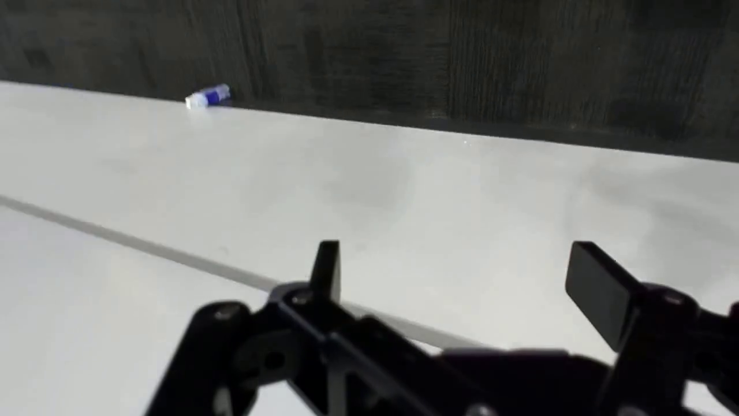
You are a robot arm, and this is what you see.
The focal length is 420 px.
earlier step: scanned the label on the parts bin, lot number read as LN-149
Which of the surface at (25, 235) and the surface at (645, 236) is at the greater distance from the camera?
the surface at (25, 235)
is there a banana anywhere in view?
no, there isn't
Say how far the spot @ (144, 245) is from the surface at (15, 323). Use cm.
22.2 cm
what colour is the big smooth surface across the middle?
white
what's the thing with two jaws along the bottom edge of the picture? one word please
gripper
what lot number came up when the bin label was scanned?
LN-149
